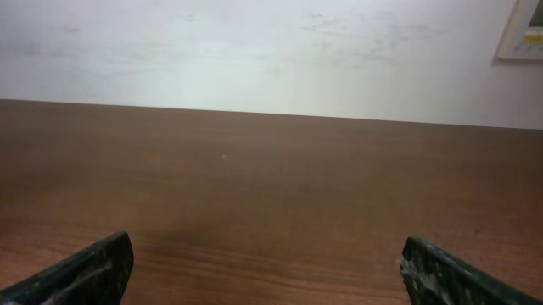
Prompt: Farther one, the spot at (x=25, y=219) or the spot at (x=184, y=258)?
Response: The spot at (x=25, y=219)

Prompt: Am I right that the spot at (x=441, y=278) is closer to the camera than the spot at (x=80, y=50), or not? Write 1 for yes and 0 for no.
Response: 1

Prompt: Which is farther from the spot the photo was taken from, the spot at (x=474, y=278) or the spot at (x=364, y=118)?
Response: The spot at (x=364, y=118)

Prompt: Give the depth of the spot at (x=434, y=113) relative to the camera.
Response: 580 millimetres

